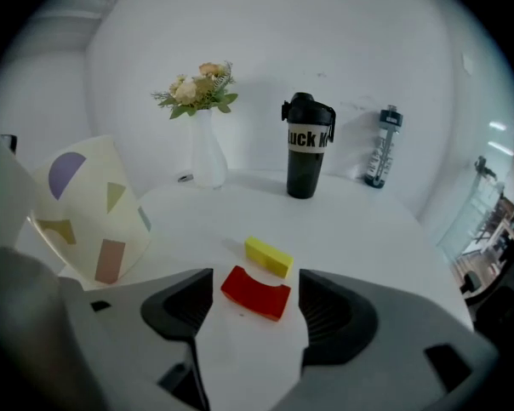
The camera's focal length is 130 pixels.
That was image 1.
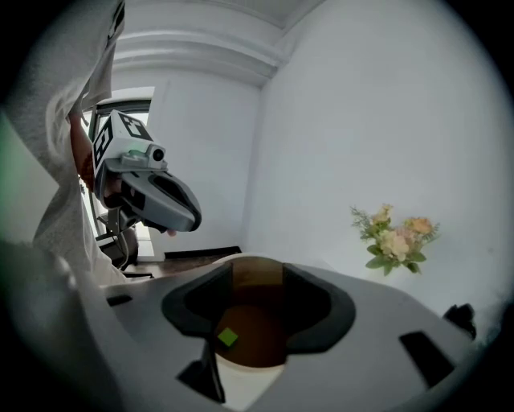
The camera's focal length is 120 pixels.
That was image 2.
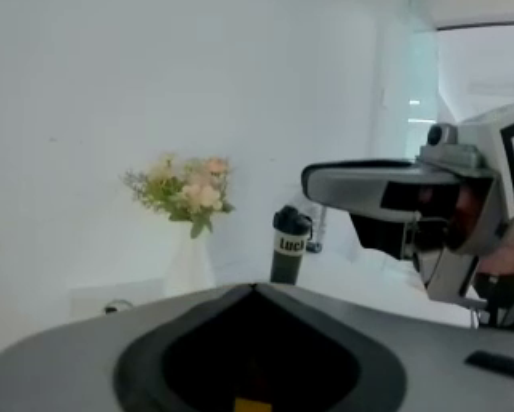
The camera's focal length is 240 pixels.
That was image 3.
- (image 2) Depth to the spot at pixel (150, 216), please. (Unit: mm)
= 103
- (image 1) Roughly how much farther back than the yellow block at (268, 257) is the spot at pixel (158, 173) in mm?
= 427
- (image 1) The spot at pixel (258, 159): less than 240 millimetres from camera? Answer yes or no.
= No.
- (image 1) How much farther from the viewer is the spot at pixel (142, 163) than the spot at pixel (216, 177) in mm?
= 219
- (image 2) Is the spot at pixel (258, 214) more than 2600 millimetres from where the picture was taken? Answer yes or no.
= No.
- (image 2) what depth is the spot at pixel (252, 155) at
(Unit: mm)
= 1222
